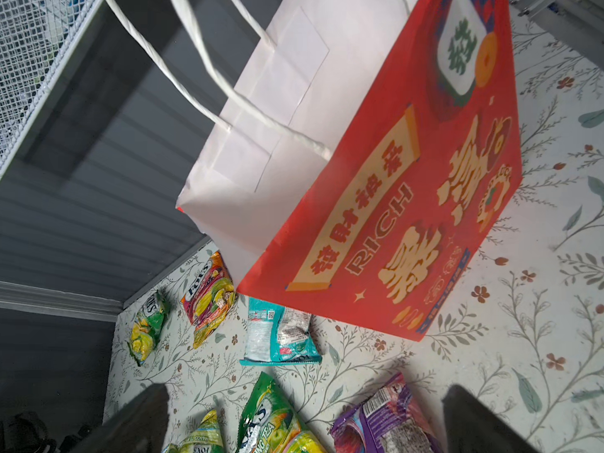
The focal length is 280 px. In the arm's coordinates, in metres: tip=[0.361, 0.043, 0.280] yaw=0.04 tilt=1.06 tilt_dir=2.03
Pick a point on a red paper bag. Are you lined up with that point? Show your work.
Red paper bag: pixel (368, 254)
Spot straight below the gripper: (461, 394)
Offset right in the picture ~ -0.001 m
Offset up in the picture ~ 0.074 m
Picture right, in the arm's axes = (cos(yaw), sin(yaw)) = (cos(0.04), sin(0.04)) = (0.999, 0.040)
Picture up, in the arm's axes = (-sin(yaw), cos(yaw)) = (-0.040, 0.999)
Move = offset right * picture right + offset up * picture up = -0.001 * (0.999, 0.040) + 0.074 * (-0.040, 0.999) = (-0.004, 0.074) m
New position = tip + move = (0.361, 0.043) + (-0.004, 0.074) = (0.357, 0.117) m
Length of the move = sqrt((-0.004)**2 + 0.074**2) = 0.074 m
Lined up (within 0.02 m)? 0.074 >= 0.02, so no
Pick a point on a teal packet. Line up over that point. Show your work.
Teal packet: pixel (280, 344)
Spot straight below the gripper: (461, 394)
Offset right in the picture ~ -0.217 m
Offset up in the picture ~ 0.057 m
Picture right, in the arm's axes = (cos(yaw), sin(yaw)) = (cos(0.04), sin(0.04)) = (0.999, 0.040)
Picture up, in the arm's axes = (-sin(yaw), cos(yaw)) = (-0.040, 0.999)
Move = offset right * picture right + offset up * picture up = -0.217 * (0.999, 0.040) + 0.057 * (-0.040, 0.999) = (-0.219, 0.048) m
New position = tip + move = (0.361, 0.043) + (-0.219, 0.048) = (0.142, 0.091) m
Length of the move = sqrt((-0.219)**2 + 0.048**2) = 0.224 m
Lined up already (within 0.02 m)? 0.224 >= 0.02, so no
